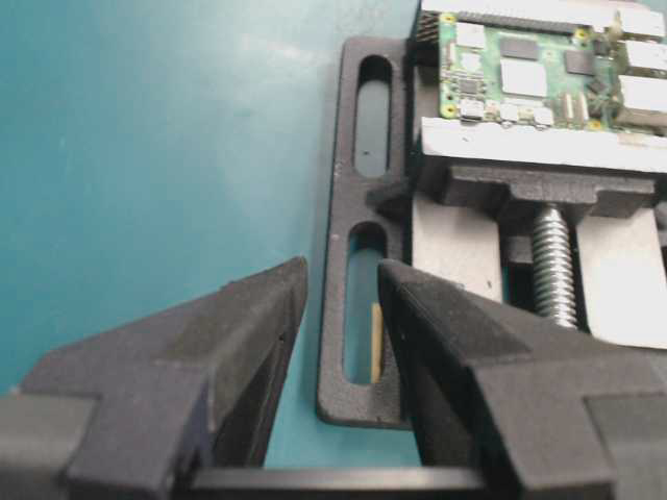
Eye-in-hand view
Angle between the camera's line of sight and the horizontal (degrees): 62
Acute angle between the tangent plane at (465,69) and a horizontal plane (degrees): 1
